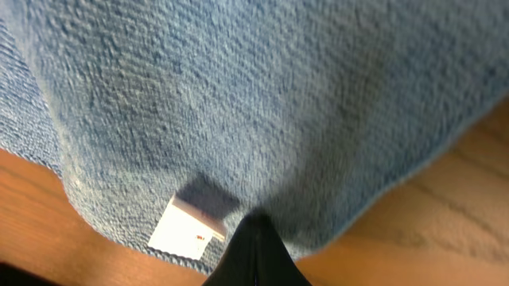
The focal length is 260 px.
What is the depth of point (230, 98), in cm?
7.1
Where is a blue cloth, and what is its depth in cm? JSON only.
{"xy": [273, 106], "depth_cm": 6.9}
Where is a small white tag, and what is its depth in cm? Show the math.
Location: (186, 229)
Edge pixels: (160, 220), (206, 245)
Apparent size = √((206 - 160)² + (245 - 220)²) = 52 px
True size ≈ 2.0 cm
Depth = focal length × true size / apparent size = 260 × 2.0 / 52 = 10.0 cm
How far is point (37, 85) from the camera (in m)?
0.084
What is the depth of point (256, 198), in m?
0.086
